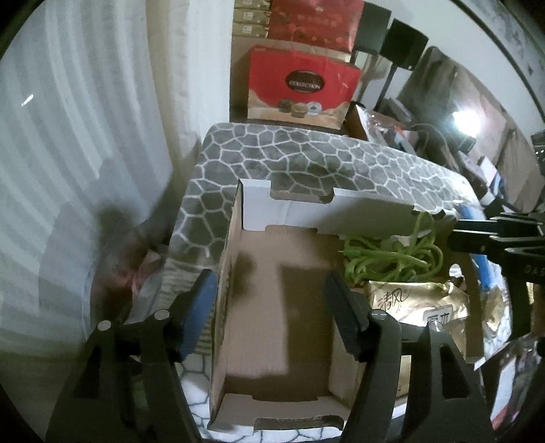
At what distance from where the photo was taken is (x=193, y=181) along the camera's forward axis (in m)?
0.239

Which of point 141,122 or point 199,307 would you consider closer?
point 199,307

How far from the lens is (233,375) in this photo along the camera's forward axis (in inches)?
5.34

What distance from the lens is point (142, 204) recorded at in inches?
15.60

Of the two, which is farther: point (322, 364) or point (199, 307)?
point (322, 364)

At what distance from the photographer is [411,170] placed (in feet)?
1.011

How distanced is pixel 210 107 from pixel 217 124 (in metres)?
0.104

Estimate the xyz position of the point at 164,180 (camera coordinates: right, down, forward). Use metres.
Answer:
(-0.226, -0.085, 0.398)

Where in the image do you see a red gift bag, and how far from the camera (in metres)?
(302,85), 0.519 metres

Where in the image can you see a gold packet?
(415, 303)

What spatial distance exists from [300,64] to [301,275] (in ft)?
1.809

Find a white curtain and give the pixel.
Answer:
(68, 170)

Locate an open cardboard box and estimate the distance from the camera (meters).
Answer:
(282, 306), 0.174 meters

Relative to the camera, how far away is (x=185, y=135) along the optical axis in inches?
12.39

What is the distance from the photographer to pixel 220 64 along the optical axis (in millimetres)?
349

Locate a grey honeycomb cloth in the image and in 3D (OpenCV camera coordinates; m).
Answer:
(306, 159), at (0.048, -0.083, 0.278)

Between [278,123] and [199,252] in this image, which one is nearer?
[199,252]

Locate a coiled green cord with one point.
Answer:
(391, 256)

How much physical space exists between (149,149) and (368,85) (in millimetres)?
1106

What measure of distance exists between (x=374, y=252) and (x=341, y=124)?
60.8 centimetres

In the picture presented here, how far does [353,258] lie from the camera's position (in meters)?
0.195

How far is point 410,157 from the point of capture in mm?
329

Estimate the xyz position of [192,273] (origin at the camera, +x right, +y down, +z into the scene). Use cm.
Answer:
(-7.4, 4.9, 18.4)
